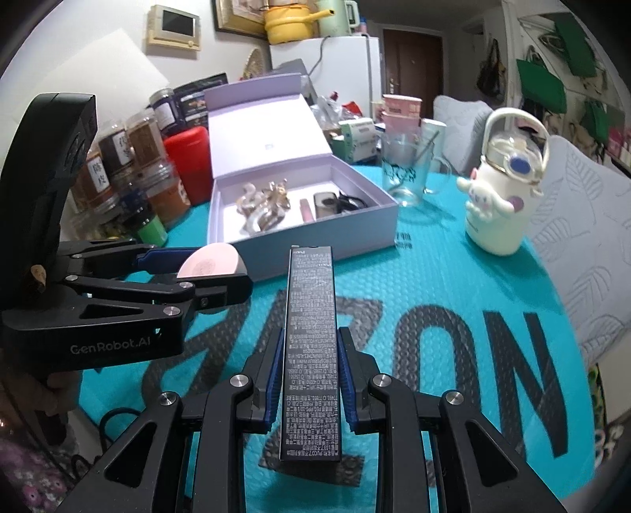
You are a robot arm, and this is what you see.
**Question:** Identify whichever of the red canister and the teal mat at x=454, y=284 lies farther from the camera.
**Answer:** the red canister

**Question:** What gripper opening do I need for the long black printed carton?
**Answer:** 1 in

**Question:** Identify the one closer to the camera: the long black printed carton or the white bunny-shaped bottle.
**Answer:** the long black printed carton

